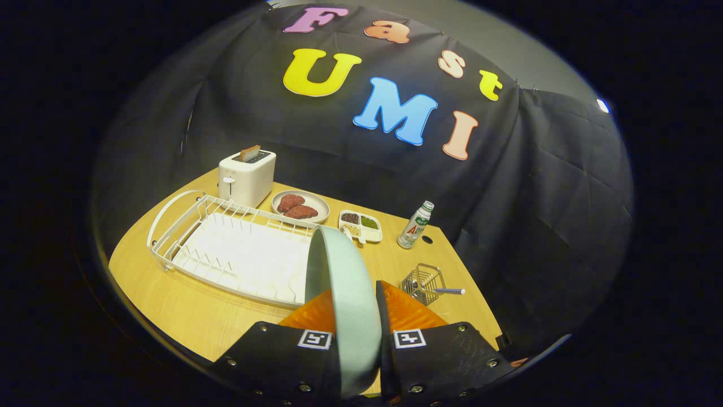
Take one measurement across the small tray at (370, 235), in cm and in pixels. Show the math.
Physical size ≈ 15.6 cm
Edge pixels: (338, 222), (382, 233)
Size in the image = sqrt((382 - 338)^2 + (233 - 222)^2) = 45 px
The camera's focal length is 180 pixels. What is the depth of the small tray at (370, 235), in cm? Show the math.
Distance from the camera = focal length * physical size / size in the image = 180 * 15.6 / 45 = 62.4 cm
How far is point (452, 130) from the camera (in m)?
0.805
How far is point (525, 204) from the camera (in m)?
0.702
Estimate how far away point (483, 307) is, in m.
0.406
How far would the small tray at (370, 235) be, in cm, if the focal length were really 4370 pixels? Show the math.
Distance from the camera = focal length * physical size / size in the image = 4370 * 15.6 / 45 = 1514.9 cm
